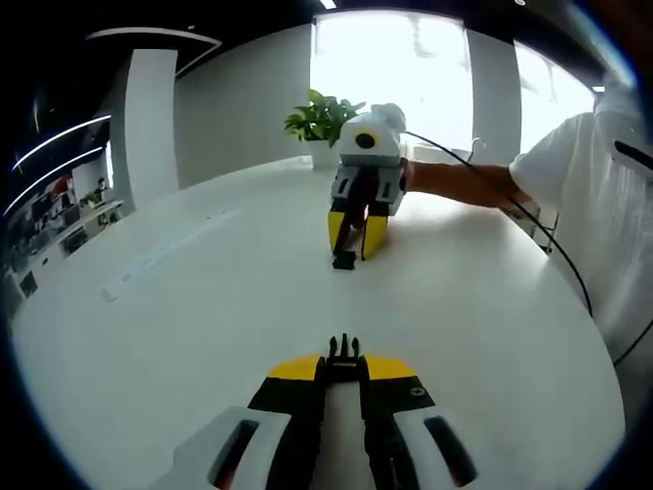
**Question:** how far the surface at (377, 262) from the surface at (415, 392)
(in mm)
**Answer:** About 168 millimeters, straight-line.

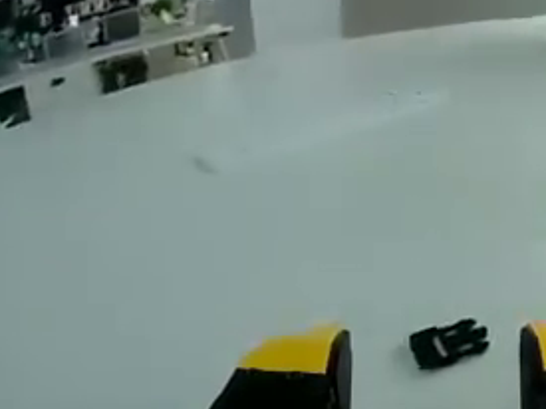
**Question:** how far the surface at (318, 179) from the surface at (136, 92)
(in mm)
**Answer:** About 598 millimeters, straight-line.

